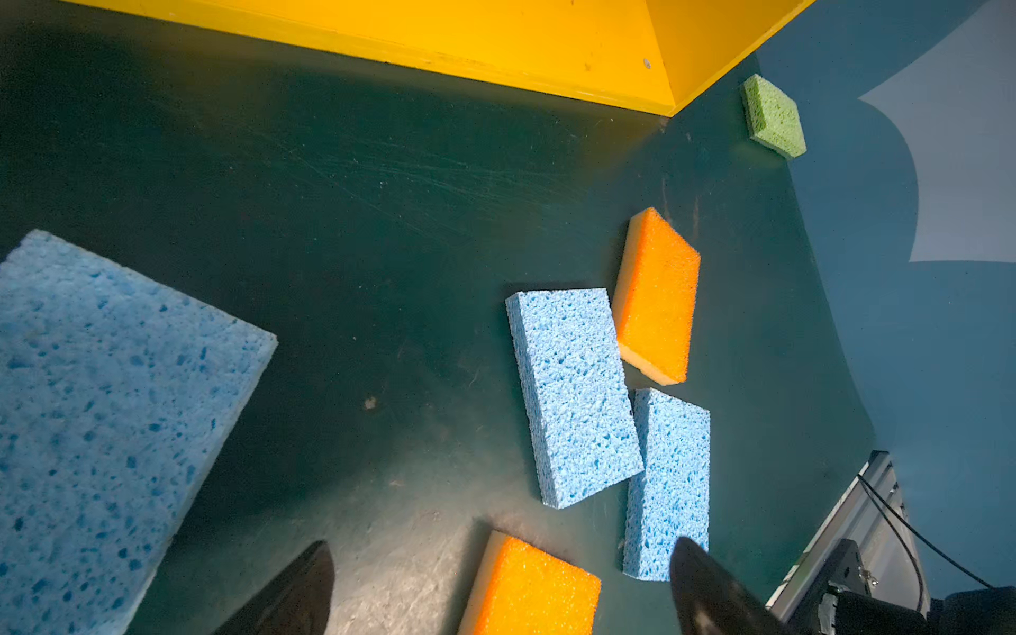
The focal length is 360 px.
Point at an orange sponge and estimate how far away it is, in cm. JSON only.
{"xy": [658, 279], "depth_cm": 27.3}
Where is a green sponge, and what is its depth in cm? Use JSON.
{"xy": [770, 109], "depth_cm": 44.1}
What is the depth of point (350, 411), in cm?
16.9
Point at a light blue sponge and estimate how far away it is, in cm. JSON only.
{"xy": [668, 492], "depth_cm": 25.1}
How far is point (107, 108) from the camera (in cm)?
14.1
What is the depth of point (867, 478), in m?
0.477
